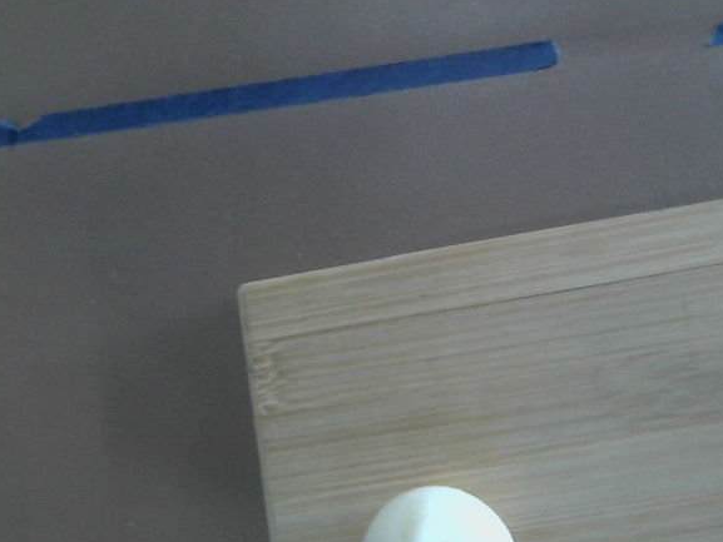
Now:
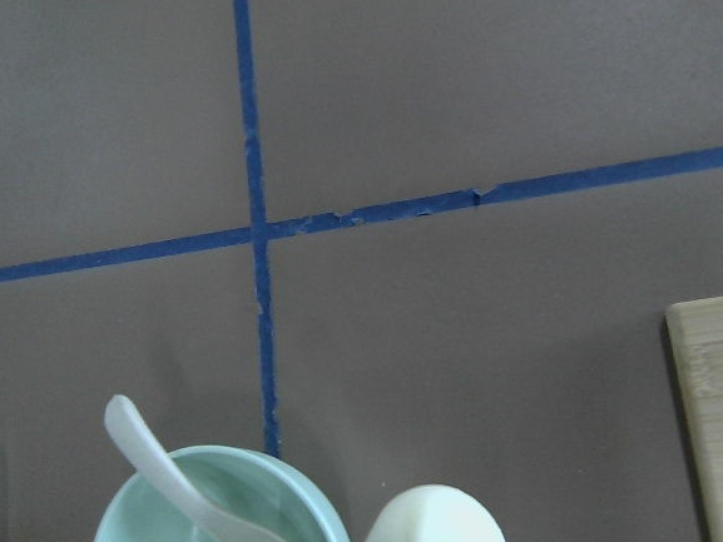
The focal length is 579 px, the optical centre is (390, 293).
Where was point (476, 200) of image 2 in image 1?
[12, 138]
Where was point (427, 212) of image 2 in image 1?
out of view
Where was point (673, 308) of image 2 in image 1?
[242, 290]
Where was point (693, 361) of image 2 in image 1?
[258, 364]
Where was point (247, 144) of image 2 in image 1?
out of view
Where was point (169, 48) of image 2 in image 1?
out of view
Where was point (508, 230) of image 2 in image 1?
[53, 181]
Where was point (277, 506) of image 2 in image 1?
out of view
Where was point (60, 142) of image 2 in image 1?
out of view
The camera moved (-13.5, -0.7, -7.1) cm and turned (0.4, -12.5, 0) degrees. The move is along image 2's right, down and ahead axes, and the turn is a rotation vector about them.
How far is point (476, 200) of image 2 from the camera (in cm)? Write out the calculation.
In image 1: (12, 138)
Lens distortion: small
Corrected for the turn = (12, 138) rotated by (-0.4, 12.5, 0) degrees = (172, 158)
Disparity in x = 172 - 476 = -304 px
Pixels from centre = 172 - 390 = -218 px
Depth = (focal length * move right - pixels from centre * move ahead) / disparity = (579 * (-13.5) - (-218) * (-7.1)) / (-304) = (-7816.5 - 1547.8) / (-304) = -9364.3 / (-304) = 30.8 cm
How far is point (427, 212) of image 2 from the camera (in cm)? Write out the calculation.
In image 1: out of view, so can't triangulate
Estimated depth: about 31.4 cm
